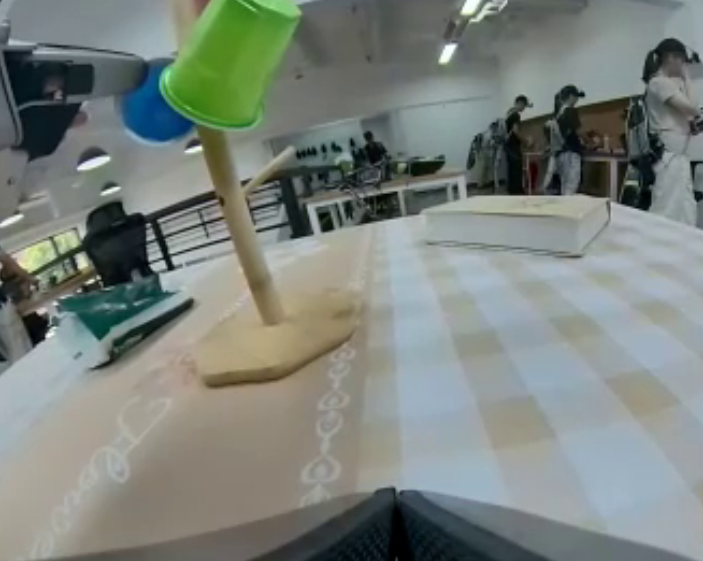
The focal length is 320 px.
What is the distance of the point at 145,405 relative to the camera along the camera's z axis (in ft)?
0.759

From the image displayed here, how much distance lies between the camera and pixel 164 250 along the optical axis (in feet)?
9.537

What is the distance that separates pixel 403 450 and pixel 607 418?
0.099 metres

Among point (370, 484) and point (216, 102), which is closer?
point (370, 484)

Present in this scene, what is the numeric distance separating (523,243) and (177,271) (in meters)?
0.789

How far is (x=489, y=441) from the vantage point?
12.6 cm

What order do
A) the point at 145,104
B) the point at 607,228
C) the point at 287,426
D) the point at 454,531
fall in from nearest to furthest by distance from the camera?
1. the point at 454,531
2. the point at 287,426
3. the point at 145,104
4. the point at 607,228

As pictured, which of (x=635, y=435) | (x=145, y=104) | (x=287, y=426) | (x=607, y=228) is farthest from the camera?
(x=607, y=228)

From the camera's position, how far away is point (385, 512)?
3.33 inches

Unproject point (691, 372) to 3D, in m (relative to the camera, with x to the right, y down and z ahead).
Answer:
(0.184, 0.044, 0.116)

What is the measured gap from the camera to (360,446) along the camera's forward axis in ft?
0.475

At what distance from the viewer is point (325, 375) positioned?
212 millimetres

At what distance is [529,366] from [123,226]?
2762 mm

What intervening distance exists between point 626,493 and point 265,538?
153 mm

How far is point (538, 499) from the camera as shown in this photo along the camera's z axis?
92 mm

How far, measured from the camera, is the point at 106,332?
32.3 centimetres

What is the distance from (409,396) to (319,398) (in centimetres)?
5.6

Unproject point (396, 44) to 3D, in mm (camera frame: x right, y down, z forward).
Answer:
(602, -3745, 4645)

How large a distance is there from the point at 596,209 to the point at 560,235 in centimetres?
9.1

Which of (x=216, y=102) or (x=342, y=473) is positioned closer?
(x=342, y=473)

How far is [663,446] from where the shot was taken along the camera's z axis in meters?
0.088

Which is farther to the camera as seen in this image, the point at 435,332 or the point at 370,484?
the point at 435,332

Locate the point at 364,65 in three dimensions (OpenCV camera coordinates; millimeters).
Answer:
(125, -3385, 4778)
